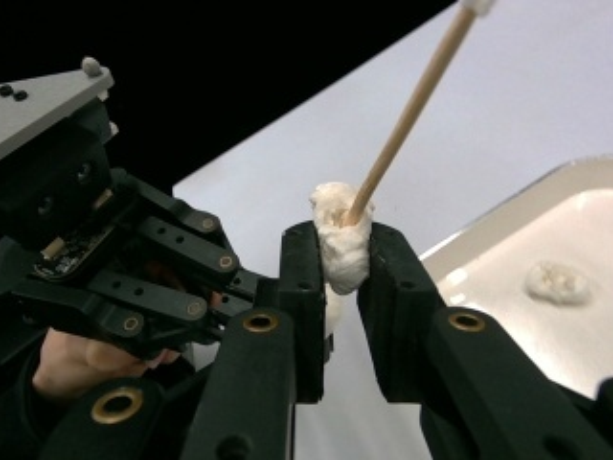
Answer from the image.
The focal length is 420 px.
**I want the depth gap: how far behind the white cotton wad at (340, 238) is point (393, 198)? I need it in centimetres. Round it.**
20 centimetres

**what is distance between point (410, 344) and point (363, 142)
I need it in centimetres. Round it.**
32 centimetres

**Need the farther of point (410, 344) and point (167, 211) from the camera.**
Point (167, 211)

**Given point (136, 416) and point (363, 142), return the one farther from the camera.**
Point (363, 142)

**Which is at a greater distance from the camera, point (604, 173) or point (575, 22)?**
Point (575, 22)

